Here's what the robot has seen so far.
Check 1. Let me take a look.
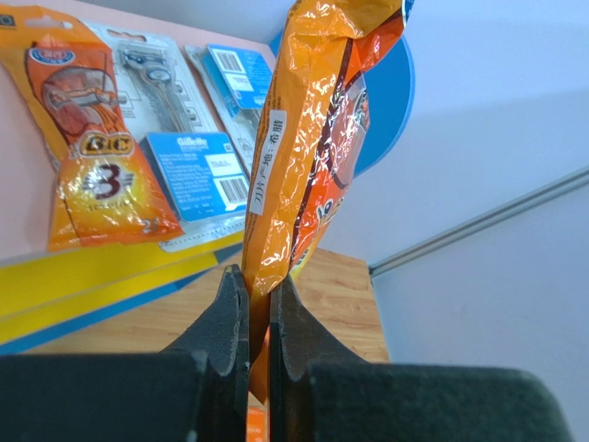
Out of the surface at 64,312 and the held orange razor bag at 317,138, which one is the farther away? The surface at 64,312
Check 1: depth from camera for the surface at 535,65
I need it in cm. 63.4 centimeters
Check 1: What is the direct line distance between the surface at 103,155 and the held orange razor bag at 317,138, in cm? 15.5 centimeters
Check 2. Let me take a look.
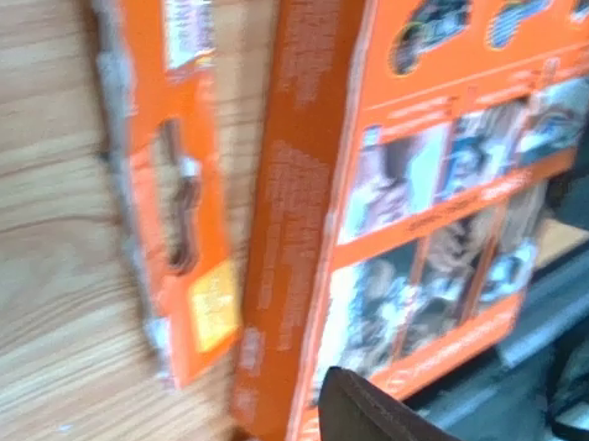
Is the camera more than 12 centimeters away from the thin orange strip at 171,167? Yes
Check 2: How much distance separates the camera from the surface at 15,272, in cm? 14.1 centimeters
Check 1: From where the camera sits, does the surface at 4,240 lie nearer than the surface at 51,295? Yes
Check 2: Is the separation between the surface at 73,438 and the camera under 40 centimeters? Yes
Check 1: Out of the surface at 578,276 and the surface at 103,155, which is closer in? The surface at 103,155
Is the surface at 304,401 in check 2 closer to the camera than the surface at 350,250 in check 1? Yes
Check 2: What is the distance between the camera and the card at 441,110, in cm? 17.7 centimeters
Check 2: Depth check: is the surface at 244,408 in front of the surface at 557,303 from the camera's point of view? Yes
